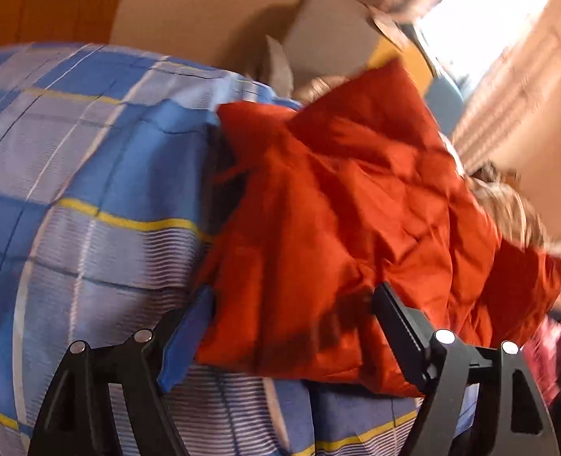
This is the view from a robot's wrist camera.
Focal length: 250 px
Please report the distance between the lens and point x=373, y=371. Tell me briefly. Estimated at 10.6 centimeters.
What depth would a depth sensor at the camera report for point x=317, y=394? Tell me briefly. I'd estimate 14.6 centimeters.
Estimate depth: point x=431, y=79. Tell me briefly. Somewhere near 94.6 centimeters.
